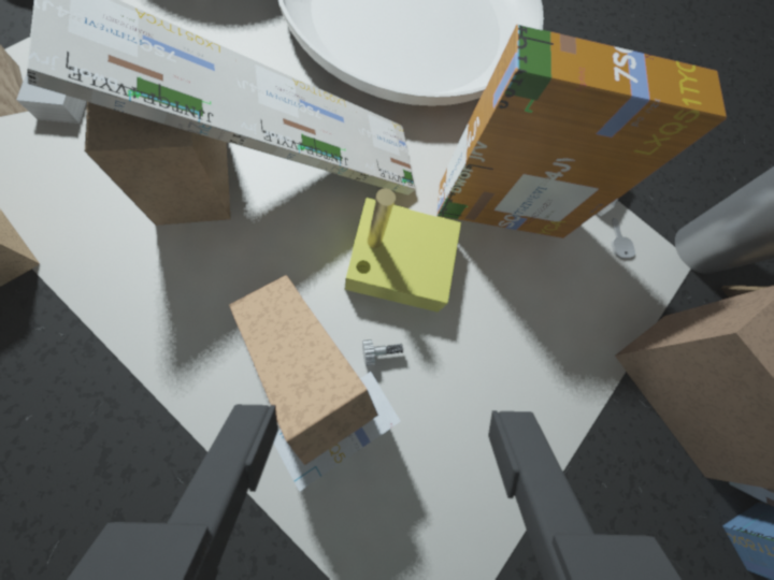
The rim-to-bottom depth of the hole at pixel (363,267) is 1.0 centimetres.
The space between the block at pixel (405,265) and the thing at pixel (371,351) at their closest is 3.4 centimetres.
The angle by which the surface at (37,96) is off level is 2°.
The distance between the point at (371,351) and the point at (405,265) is 7.0 centimetres.
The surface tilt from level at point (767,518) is 90°.
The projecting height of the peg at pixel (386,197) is 6.5 centimetres.
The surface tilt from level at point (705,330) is 90°.
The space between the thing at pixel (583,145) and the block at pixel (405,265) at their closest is 1.7 centimetres.
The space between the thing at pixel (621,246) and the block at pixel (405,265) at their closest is 15.6 centimetres.
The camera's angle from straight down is 19°.
